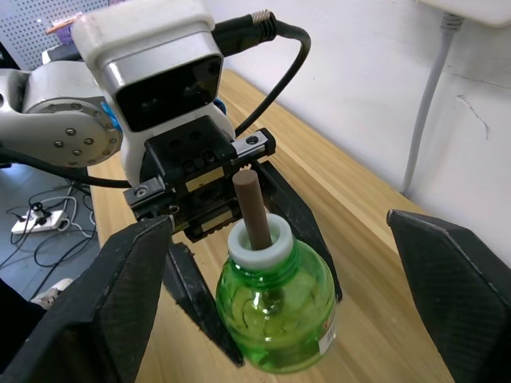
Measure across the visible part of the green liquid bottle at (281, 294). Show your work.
Actual size ≈ 4.1 cm
Opposite edges: (216, 294), (334, 294)
Size in the image = 334 - 216 = 118 px
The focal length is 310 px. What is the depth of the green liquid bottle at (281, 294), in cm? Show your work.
Distance from the camera = focal length × actual size / size in the image = 310 × 4.1 / 118 = 10.8 cm
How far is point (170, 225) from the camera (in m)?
0.10
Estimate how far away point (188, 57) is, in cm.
10.3
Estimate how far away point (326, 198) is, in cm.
31.5
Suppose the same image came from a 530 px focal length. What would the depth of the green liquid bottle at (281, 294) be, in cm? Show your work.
Distance from the camera = focal length × actual size / size in the image = 530 × 4.1 / 118 = 18.4 cm
